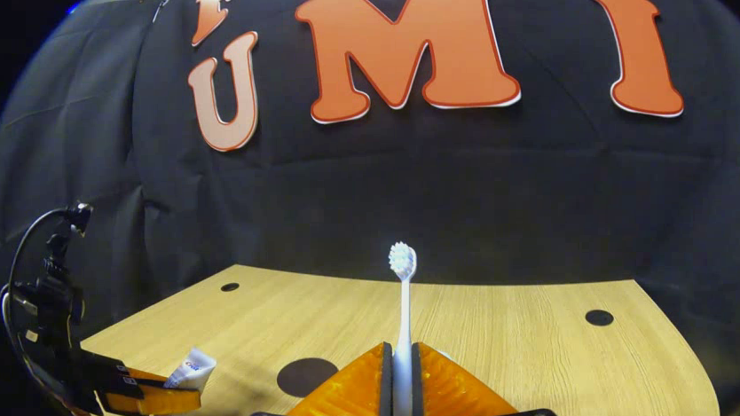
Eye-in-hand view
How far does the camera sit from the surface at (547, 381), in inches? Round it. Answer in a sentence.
The distance from the camera to the surface at (547, 381) is 9 inches.
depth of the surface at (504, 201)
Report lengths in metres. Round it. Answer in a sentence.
The surface at (504, 201) sits 0.45 metres from the camera.
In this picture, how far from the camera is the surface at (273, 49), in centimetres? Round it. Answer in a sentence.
The z-distance from the camera to the surface at (273, 49) is 53 centimetres.
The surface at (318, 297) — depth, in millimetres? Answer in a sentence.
The distance between the lens and the surface at (318, 297) is 603 millimetres.
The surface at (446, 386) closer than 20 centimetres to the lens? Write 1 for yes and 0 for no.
1
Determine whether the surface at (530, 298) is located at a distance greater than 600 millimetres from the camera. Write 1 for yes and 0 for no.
0
